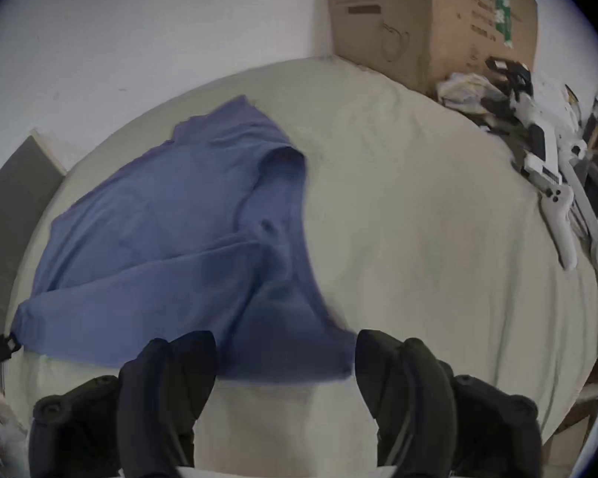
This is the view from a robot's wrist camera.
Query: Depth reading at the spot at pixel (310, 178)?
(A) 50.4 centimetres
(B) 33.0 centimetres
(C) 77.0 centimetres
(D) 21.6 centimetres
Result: (D) 21.6 centimetres
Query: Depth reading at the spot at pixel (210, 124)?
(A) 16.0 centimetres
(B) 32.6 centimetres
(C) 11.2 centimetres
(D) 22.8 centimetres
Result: (B) 32.6 centimetres
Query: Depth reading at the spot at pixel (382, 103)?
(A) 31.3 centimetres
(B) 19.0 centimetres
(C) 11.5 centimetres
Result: (A) 31.3 centimetres
